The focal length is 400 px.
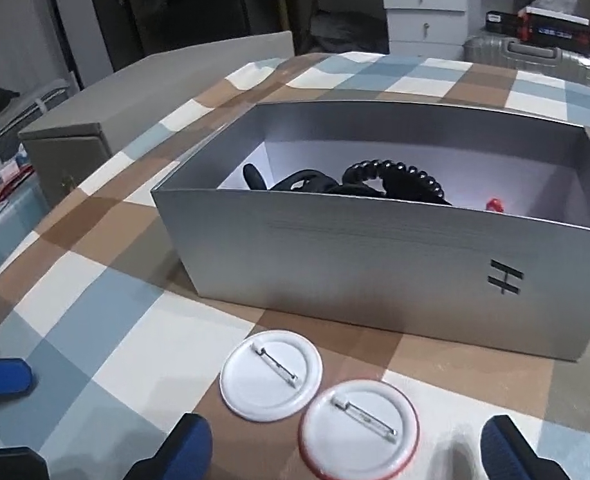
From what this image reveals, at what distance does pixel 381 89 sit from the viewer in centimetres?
40.5

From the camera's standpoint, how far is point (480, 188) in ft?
0.652

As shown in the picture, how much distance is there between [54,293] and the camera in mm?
235

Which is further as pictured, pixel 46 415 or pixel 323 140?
pixel 323 140

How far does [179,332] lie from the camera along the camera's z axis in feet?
0.599

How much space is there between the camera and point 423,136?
196mm

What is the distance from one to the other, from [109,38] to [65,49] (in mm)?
534

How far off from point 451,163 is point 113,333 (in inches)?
7.88

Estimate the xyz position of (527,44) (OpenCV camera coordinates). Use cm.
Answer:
(71.4, -68.3, 102.9)

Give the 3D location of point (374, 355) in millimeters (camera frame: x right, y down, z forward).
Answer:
(31, 46, 150)

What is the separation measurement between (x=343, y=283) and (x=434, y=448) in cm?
7.0

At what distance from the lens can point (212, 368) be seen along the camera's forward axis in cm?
16.1

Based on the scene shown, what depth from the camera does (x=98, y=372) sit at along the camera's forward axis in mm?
173

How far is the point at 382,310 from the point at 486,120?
109 mm

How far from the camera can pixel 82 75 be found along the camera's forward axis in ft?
8.702

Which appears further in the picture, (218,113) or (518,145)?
(218,113)

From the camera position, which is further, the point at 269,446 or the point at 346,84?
the point at 346,84
